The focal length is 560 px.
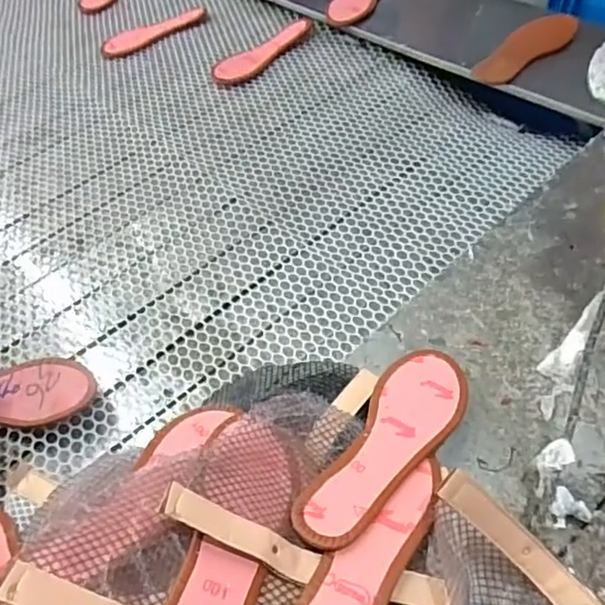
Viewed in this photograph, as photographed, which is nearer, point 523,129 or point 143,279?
point 143,279

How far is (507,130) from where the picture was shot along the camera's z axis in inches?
34.18

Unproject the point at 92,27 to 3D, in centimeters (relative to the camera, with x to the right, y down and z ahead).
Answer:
(-43.3, -56.7, 115.3)

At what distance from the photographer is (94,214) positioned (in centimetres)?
79.0

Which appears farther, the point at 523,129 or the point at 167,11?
the point at 167,11

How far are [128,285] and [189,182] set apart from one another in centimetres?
19.6

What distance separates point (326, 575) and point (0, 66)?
112.9 cm

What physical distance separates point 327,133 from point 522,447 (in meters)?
0.564

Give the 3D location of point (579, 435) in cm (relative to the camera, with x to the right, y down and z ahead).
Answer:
(24.7, 11.9, 49.9)

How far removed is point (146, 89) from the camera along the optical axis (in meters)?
0.985

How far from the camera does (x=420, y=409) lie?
1.645 feet

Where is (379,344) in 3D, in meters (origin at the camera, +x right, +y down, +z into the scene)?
(0.080, 0.044, 0.582)

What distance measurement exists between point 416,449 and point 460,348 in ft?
0.465

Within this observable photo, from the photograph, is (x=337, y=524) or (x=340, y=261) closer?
(x=337, y=524)

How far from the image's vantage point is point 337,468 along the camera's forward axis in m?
0.457

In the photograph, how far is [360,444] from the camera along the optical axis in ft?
1.563

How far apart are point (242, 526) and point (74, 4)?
1260 mm

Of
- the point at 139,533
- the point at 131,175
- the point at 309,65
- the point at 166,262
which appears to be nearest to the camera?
the point at 139,533

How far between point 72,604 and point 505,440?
1.206ft

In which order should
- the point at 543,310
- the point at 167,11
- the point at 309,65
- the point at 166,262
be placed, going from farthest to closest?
1. the point at 167,11
2. the point at 309,65
3. the point at 166,262
4. the point at 543,310

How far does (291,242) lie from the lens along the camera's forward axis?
28.56 inches

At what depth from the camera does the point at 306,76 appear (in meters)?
0.970

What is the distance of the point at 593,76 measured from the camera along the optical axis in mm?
851
